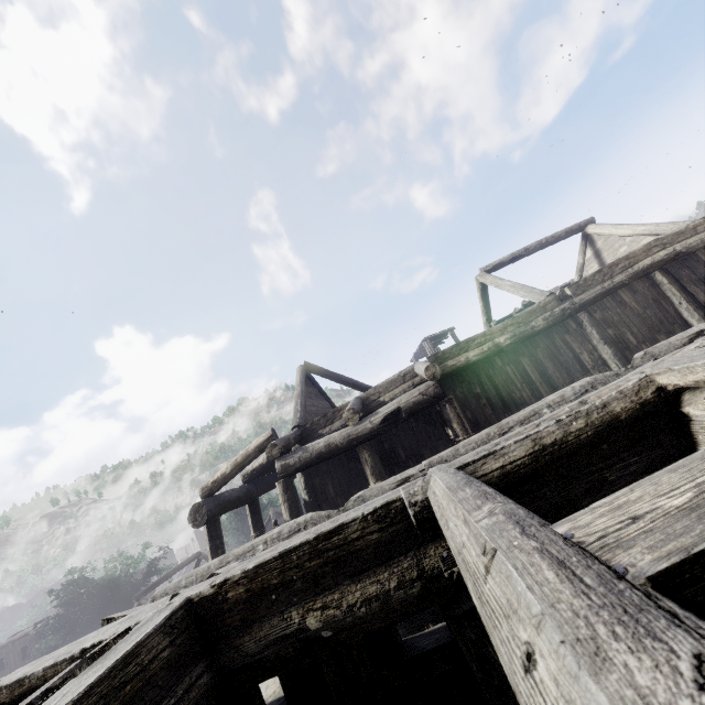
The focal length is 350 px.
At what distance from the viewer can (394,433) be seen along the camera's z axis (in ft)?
34.7

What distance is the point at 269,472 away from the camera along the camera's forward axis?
43.9 ft

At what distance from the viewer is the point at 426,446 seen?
10312 millimetres

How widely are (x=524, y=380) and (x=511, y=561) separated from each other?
10.4m

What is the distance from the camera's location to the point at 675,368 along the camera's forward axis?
2494 millimetres

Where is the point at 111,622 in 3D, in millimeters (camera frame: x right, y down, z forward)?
(-2304, 2589, 3375)

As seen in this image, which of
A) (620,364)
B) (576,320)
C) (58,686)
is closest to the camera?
(58,686)

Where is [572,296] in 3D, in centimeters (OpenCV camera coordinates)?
(658, -167, 1055)

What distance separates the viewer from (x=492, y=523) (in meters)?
1.23

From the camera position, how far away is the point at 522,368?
10328 mm

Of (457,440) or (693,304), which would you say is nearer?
(457,440)

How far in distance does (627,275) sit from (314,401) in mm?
12078

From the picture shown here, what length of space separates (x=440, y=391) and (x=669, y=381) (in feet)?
19.0

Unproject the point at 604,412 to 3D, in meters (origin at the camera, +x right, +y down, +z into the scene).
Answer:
(1.93, 0.46, 2.71)

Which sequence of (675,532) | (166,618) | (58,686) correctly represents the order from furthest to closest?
(166,618)
(58,686)
(675,532)

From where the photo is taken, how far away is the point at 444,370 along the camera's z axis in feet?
34.7

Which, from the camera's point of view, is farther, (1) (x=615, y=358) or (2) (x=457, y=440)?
(1) (x=615, y=358)

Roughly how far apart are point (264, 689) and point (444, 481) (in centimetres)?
1095

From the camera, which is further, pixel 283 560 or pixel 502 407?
pixel 502 407

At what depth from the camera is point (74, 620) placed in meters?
30.6

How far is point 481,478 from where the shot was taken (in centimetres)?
271

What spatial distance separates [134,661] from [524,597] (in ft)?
8.95

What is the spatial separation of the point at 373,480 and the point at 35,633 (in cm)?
4220
